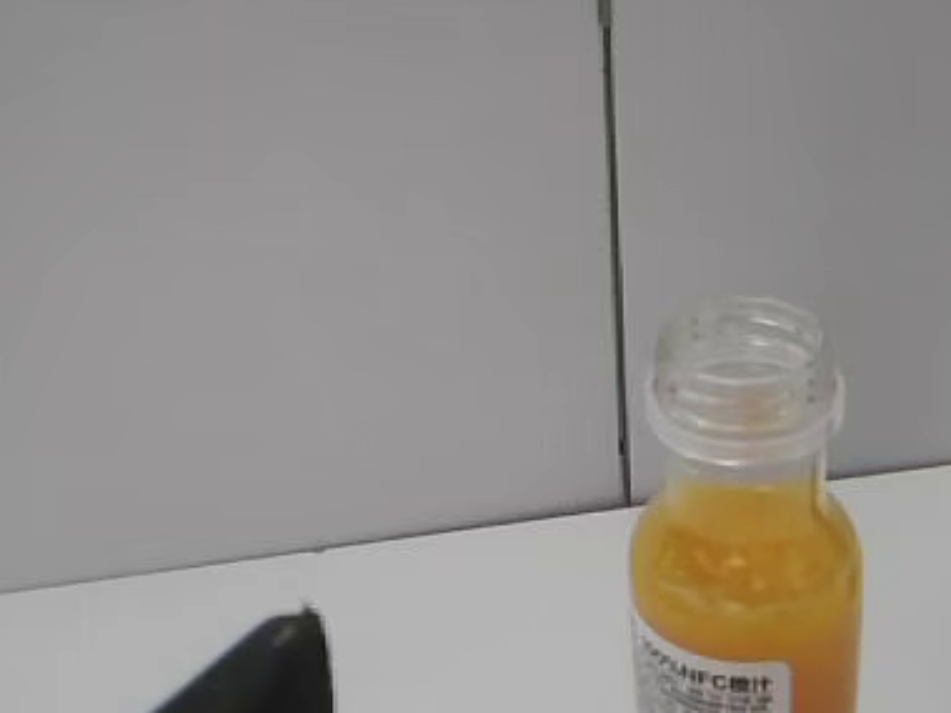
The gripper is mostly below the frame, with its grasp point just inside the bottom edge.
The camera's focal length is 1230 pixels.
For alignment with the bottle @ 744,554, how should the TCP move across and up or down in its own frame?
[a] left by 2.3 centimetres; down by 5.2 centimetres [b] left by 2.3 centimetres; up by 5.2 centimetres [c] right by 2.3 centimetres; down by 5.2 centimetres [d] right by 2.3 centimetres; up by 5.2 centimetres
[c] right by 2.3 centimetres; down by 5.2 centimetres
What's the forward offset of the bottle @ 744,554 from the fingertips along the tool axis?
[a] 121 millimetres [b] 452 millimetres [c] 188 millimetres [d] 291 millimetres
[a] 121 millimetres
